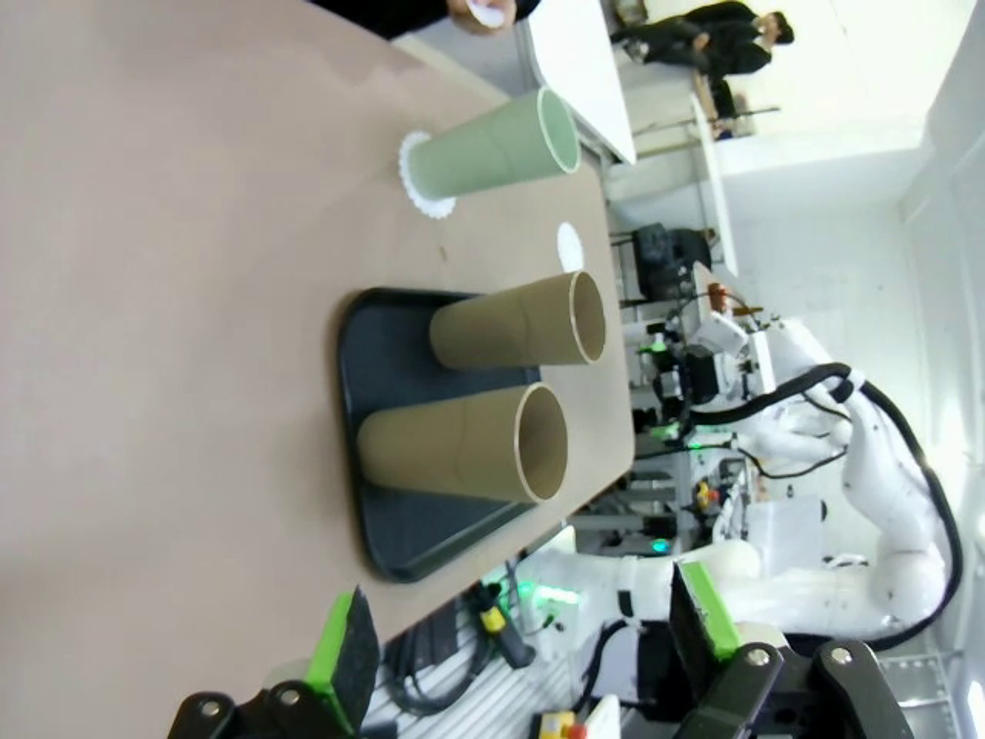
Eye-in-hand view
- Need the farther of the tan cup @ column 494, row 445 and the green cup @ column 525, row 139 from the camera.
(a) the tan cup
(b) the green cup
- (b) the green cup
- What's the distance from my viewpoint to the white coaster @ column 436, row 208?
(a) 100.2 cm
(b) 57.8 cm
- (b) 57.8 cm
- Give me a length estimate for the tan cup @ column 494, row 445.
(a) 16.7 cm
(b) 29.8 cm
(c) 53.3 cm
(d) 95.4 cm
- (a) 16.7 cm
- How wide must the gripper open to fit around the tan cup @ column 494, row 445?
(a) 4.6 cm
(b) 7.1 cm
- (b) 7.1 cm
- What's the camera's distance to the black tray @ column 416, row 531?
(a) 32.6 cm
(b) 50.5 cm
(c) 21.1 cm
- (b) 50.5 cm
